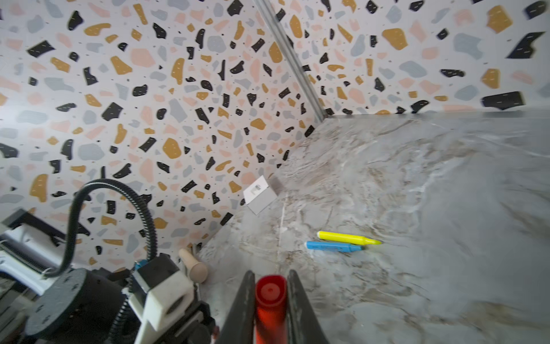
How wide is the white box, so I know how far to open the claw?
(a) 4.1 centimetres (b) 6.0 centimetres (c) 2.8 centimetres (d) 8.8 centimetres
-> d
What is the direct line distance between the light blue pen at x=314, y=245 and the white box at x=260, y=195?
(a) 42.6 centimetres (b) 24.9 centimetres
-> b
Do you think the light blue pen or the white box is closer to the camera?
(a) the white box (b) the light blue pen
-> b
